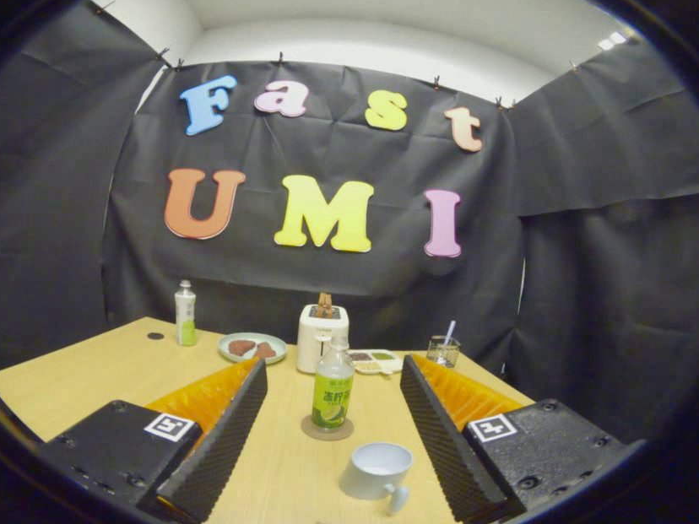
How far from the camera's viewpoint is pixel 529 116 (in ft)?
3.056

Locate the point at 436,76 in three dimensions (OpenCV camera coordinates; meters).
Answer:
(0.475, -1.117, 1.051)

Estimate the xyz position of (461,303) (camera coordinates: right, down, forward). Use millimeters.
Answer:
(452, 194, 1025)

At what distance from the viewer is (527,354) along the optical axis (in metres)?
0.926

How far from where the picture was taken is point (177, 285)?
2.699ft

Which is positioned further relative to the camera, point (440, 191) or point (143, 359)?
point (440, 191)

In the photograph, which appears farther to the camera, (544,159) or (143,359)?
(544,159)

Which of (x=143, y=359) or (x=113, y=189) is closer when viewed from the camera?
(x=143, y=359)

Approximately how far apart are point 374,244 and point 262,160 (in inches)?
22.02

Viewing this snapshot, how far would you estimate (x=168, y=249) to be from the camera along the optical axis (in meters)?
0.821

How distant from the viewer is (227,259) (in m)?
0.877

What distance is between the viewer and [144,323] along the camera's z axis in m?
0.711

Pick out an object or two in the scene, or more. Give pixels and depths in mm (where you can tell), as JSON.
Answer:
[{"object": "white cup", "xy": [377, 471]}, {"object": "round brown coaster", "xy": [327, 434], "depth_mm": 364}, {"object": "straw", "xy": [452, 327], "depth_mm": 765}, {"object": "small tray", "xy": [374, 361], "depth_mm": 708}, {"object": "white toaster", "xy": [322, 337]}, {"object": "wooden table", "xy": [70, 382]}]

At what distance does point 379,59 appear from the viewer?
0.999 meters

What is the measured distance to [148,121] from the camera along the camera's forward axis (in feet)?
2.491

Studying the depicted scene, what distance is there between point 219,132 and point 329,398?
43.55 inches

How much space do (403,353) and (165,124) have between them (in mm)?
1389

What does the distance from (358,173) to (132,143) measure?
0.982 meters
